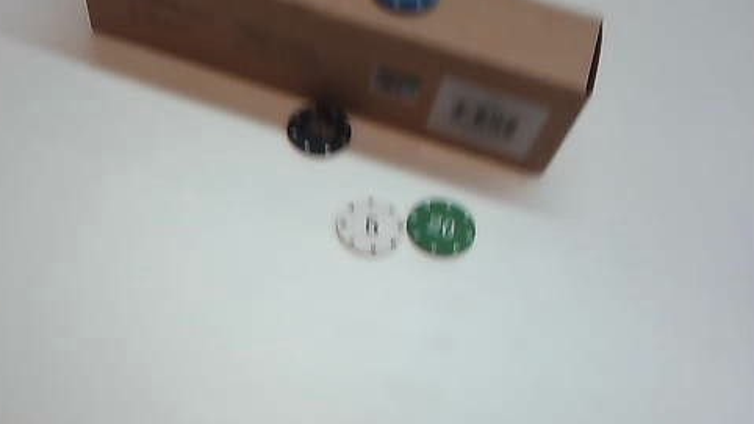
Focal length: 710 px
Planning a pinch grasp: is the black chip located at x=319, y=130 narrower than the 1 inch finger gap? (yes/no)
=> No
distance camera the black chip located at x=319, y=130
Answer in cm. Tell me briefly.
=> The range from the camera to the black chip located at x=319, y=130 is 43 centimeters.
